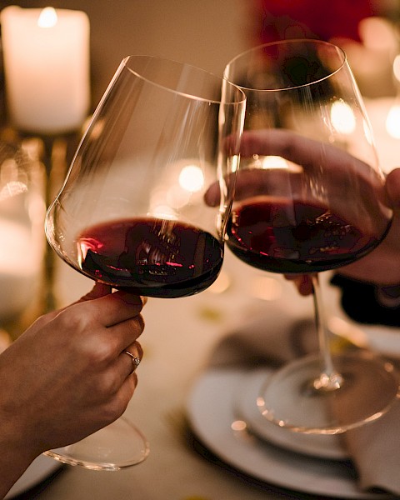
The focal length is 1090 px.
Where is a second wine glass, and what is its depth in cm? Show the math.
Pixel: (149, 199)
Edge pixels: (92, 466), (176, 62)
Apparent size = √((176 − 92)² + (466 − 62)²) = 413 px
Physical size ≈ 24.6 cm
Distance from the camera = focal length × physical size ÷ apparent size = 1090 × 24.6 ÷ 413 = 64.9 cm
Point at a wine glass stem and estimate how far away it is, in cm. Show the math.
Pixel: (324, 344)
Edge pixels: (314, 274), (329, 390)
Apparent size = √((329 − 314)² + (390 − 274)²) = 117 px
Physical size ≈ 8.3 cm
Distance from the camera = focal length × physical size ÷ apparent size = 1090 × 8.3 ÷ 117 = 77.3 cm
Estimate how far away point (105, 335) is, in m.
0.615
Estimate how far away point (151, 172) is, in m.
0.647
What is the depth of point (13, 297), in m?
0.828
